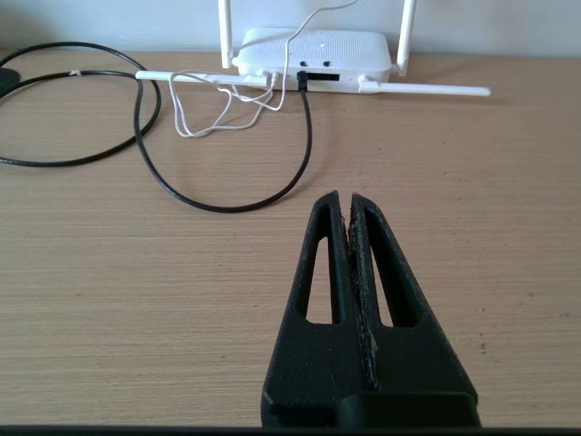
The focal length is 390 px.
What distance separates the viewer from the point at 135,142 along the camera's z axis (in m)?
0.46

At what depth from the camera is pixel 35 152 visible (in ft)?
1.48

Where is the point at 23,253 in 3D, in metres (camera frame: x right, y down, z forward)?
(-0.233, 0.031, 0.352)

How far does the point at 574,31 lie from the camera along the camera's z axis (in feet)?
1.92

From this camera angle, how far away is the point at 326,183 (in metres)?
0.41

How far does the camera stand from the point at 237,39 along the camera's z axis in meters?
0.61

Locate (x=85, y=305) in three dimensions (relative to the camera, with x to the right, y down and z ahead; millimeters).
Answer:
(-161, 69, 314)

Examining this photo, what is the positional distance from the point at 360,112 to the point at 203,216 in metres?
0.25

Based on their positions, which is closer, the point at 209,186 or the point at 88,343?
the point at 88,343

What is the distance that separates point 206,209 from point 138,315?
0.388 ft

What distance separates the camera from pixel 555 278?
32.1 centimetres

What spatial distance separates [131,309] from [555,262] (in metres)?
0.36

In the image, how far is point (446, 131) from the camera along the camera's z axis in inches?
18.39

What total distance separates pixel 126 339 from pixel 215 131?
264 mm

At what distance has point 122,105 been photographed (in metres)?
0.51

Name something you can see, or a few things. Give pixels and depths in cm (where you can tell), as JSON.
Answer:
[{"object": "router", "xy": [313, 54], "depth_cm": 52.7}, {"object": "limp ethernet cable", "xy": [307, 130]}]

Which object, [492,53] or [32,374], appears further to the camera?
[492,53]
